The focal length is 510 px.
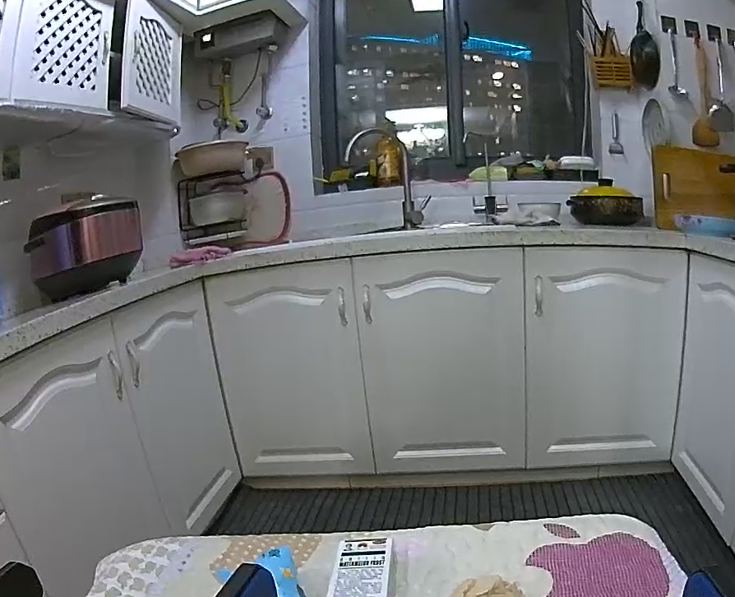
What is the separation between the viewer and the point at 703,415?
1086mm

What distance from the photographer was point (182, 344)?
1.33 m

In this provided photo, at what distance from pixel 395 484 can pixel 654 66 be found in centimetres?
164.4

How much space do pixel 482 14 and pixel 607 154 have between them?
0.80 metres

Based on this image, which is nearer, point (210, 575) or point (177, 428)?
point (210, 575)

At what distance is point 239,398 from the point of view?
1.53 m

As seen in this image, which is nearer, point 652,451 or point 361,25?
point 652,451

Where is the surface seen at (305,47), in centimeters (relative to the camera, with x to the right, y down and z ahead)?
(-28.5, -100.7, 183.8)

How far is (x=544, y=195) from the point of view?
171.1 cm

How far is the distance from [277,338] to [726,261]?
120.2 cm

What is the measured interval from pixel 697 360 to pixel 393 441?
35.74 inches

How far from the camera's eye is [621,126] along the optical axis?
1664mm

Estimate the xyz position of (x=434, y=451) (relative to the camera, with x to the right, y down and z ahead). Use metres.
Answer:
(0.195, 0.449, 1.441)

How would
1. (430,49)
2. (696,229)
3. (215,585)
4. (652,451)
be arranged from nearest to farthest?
(215,585) → (696,229) → (652,451) → (430,49)

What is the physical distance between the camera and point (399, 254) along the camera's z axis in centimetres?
135.4

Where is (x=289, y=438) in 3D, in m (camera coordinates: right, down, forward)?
(-0.249, 0.422, 1.526)

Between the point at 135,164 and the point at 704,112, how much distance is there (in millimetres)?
2012

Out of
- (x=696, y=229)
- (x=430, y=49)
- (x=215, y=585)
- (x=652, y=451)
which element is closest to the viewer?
(x=215, y=585)

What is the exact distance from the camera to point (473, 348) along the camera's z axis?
4.452ft

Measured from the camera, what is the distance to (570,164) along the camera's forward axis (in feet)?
5.75

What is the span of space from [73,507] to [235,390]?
2.413ft

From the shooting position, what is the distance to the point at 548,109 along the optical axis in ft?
6.12
